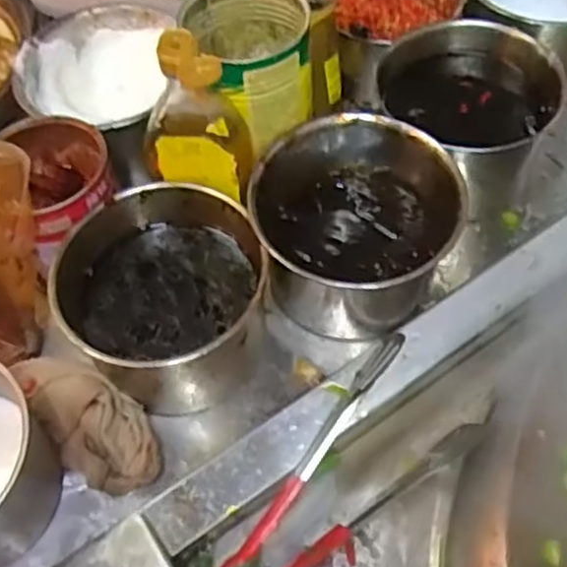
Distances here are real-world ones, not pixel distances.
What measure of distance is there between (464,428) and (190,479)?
0.22m

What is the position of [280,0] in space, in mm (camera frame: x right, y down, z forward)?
(-3, -218, 555)

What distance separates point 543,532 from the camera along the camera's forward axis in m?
0.42

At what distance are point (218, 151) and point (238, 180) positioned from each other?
0.03 m

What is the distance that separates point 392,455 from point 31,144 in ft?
1.24

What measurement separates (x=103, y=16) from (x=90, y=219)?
22.6 centimetres

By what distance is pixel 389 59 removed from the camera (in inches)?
24.17

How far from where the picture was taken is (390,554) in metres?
0.54

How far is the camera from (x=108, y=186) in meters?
0.55

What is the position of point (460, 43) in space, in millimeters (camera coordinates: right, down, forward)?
(149, -203, 614)

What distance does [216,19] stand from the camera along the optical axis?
570mm

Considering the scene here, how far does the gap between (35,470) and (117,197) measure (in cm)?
20.7

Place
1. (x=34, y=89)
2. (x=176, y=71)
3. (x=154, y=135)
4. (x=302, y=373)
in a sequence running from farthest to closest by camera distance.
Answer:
(x=34, y=89) → (x=302, y=373) → (x=154, y=135) → (x=176, y=71)

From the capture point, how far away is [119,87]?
66.8cm

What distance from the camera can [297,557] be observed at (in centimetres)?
53.2

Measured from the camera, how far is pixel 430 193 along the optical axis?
58.2 cm

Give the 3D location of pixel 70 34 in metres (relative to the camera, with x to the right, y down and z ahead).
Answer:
(-0.191, -0.223, 0.645)

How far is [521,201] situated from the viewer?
0.66 m

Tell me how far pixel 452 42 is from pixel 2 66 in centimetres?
40.4

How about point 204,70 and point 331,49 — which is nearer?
point 204,70

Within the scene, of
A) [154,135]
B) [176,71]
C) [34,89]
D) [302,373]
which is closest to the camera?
[176,71]

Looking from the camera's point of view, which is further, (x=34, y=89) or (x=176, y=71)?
(x=34, y=89)
